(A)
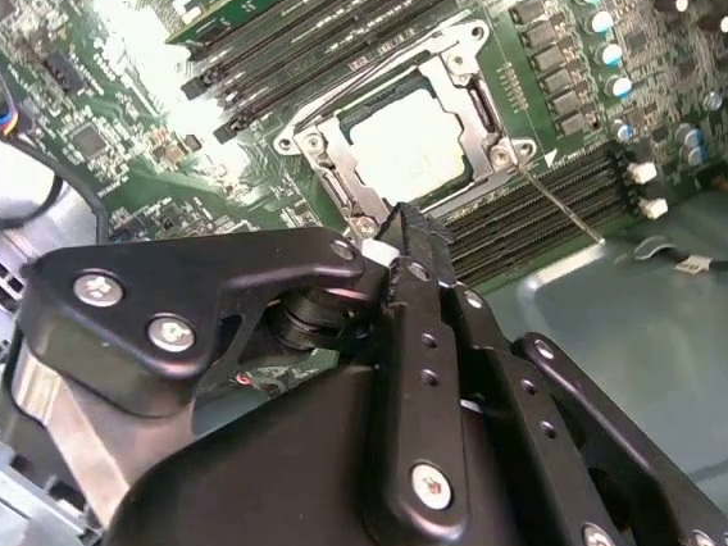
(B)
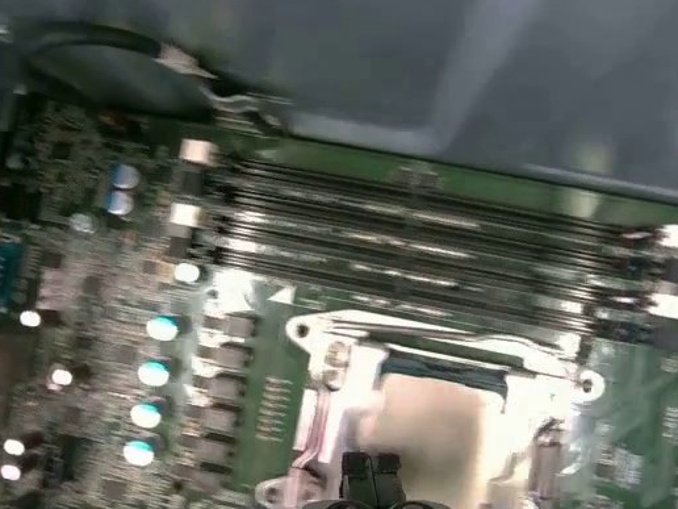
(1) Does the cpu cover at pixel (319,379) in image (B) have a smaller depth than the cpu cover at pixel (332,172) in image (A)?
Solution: Yes.
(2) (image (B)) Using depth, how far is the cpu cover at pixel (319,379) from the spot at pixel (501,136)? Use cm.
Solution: 9.2
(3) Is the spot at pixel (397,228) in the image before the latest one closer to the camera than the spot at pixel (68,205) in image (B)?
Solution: Yes.
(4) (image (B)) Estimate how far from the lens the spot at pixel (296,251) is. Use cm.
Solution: 17.3
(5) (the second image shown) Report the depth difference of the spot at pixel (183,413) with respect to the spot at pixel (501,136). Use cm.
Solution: 2.8
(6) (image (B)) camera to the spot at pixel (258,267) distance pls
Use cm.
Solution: 17.4
